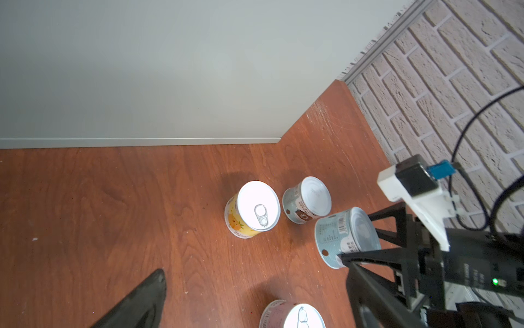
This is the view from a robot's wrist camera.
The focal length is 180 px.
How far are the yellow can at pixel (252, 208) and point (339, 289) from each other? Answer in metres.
0.255 m.
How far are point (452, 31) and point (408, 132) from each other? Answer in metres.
0.290 m.
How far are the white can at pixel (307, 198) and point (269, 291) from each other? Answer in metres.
0.160 m.
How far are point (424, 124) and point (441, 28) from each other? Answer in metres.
0.275 m.
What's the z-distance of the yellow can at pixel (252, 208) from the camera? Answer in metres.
0.283 m.
